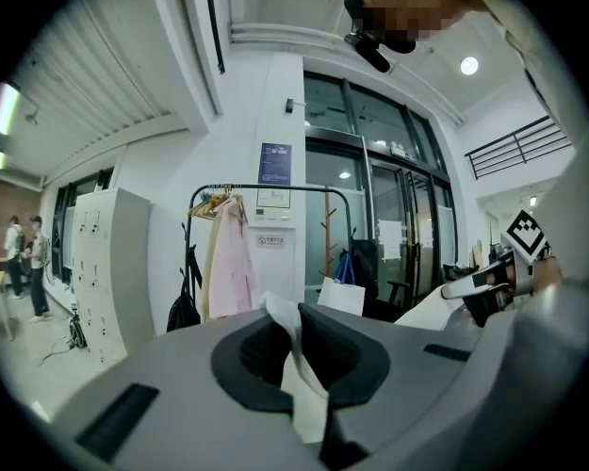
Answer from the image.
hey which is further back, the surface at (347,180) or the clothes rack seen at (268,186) the surface at (347,180)
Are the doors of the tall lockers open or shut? The locker doors are shut.
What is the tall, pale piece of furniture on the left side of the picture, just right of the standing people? It is a set of white lockers.
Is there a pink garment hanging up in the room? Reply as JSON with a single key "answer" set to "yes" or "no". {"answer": "yes"}
